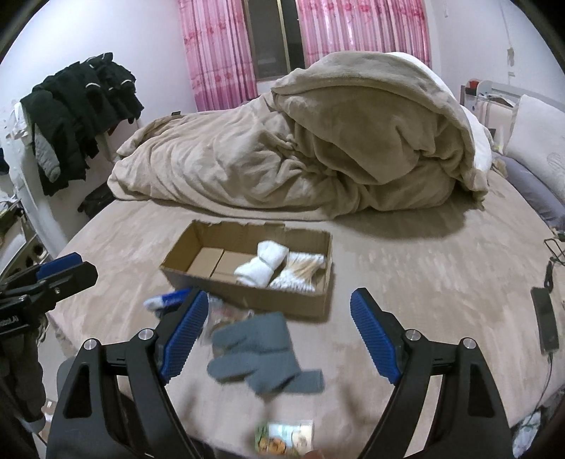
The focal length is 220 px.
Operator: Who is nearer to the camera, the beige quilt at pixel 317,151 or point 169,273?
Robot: That would be point 169,273.
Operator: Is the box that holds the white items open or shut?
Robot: It is open at the top.
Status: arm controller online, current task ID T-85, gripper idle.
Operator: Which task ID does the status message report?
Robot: The status message reports task ID T-85.
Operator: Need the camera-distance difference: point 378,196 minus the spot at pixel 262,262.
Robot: Point 378,196 is 4.1 inches farther back.
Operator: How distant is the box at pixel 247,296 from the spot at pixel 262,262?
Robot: Best guess: 2.7 inches.
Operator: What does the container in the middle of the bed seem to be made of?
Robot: It seems to be made of cardboard.
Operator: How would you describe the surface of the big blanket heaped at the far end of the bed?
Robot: Plain, soft and wrinkled
